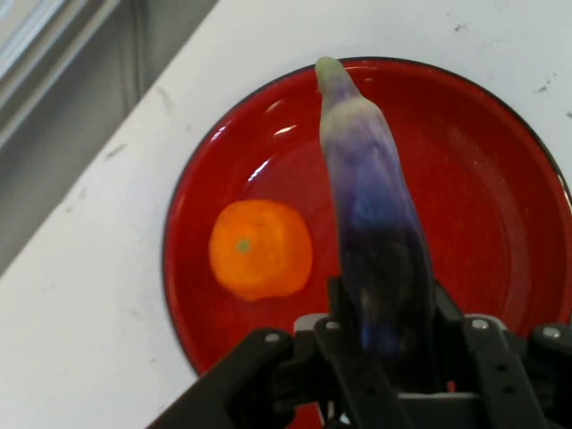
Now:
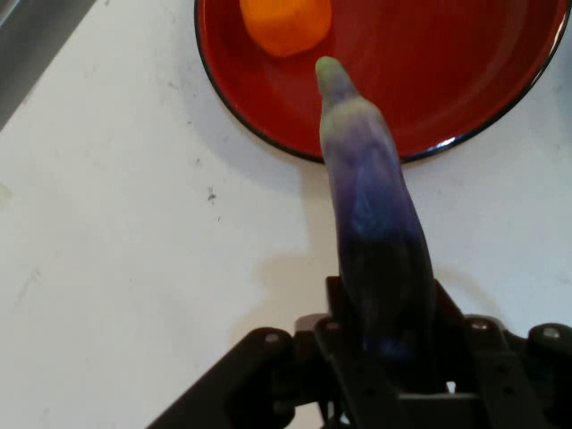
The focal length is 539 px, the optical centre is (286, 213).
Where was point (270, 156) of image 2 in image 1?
hidden
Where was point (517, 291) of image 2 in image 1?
out of view
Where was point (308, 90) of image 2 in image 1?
hidden
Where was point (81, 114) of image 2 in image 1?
[34, 339]
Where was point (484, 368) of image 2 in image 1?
on the gripper
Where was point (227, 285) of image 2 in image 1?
out of view
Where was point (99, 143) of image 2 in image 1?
[51, 376]
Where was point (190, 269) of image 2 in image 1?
out of view
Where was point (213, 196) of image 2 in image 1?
out of view
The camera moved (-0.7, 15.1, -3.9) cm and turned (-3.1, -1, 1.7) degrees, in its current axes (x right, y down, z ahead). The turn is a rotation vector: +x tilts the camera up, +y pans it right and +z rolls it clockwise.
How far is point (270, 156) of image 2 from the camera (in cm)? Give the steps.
Match in image 1: hidden, so can't triangulate
Depth by eye ~ 39.1 cm
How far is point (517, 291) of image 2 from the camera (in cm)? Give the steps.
Match in image 1: out of view, so can't triangulate
Depth by eye ~ 33.8 cm
